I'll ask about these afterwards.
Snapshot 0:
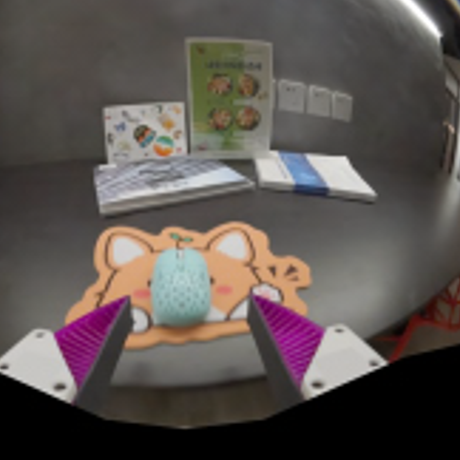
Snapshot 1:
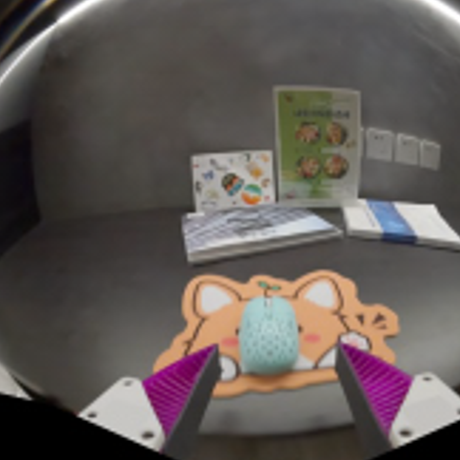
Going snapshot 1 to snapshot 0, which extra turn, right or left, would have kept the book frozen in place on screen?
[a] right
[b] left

b

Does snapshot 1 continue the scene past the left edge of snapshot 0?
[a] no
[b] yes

b

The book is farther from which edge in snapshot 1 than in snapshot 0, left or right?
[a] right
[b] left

b

